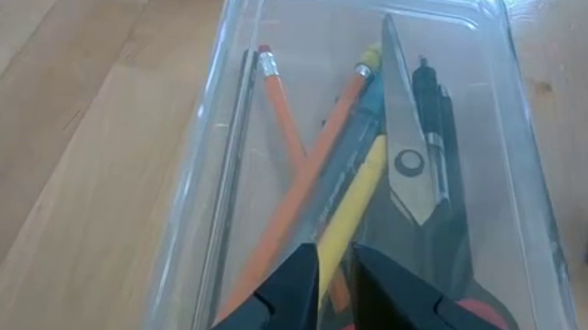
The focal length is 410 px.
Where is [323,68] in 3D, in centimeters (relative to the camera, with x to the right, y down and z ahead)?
(1.1, -3.8, 16.4)

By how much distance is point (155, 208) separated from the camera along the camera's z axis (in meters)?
0.133

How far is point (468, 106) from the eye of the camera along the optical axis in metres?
0.161

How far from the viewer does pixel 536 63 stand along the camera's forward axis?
0.612 feet

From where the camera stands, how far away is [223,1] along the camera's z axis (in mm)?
183

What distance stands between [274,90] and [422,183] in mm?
64

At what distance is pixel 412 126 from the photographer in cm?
14.8

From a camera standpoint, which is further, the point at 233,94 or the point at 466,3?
the point at 466,3

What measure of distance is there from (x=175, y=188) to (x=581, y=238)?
0.145 meters

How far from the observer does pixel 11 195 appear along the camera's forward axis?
132mm

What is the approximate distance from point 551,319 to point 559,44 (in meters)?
0.138

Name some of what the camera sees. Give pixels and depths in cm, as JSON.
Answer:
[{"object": "orange pencil", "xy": [289, 138], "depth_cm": 14.6}, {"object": "yellow pencil", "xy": [359, 199], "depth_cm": 12.9}, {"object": "dark pen", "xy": [437, 110], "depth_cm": 15.5}]

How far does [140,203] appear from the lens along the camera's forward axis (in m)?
0.135

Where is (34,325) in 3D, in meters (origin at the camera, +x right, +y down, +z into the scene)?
(-0.079, 0.049, 0.117)

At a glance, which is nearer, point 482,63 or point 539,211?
point 539,211

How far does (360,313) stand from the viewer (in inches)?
3.45

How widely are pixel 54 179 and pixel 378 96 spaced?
11.9cm

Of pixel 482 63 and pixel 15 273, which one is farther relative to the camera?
pixel 482 63
